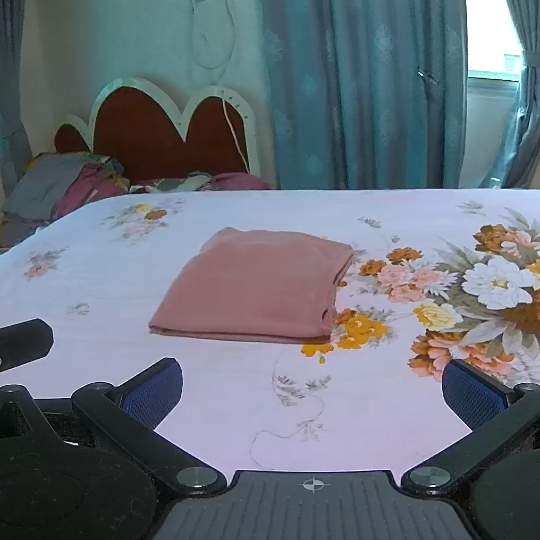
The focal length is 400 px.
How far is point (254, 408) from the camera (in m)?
0.40
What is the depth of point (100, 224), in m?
0.90
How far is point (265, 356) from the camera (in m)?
0.47
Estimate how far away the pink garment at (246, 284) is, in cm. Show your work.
Actual span ≈ 24.1 cm
Endpoints: (175, 280), (336, 291)
Span in pixels = √((336 - 175)² + (291 - 280)²) = 161 px
Distance = focal length · actual span / span in pixels = 400 · 24.1 / 161 = 59.9 cm
